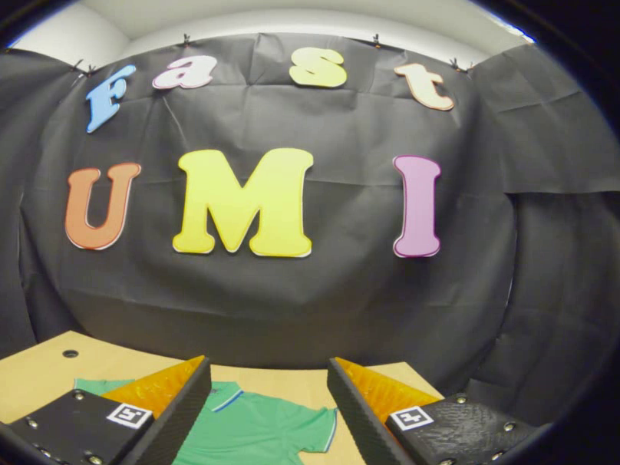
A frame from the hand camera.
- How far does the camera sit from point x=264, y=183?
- About 60.7 centimeters.
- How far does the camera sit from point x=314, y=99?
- About 66.9 centimeters.
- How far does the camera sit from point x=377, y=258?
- About 60.2 centimeters.
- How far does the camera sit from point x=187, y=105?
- About 61.7 centimeters.
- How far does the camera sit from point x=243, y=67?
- About 66.4 centimeters.
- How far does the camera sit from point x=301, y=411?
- About 37.9 centimeters.
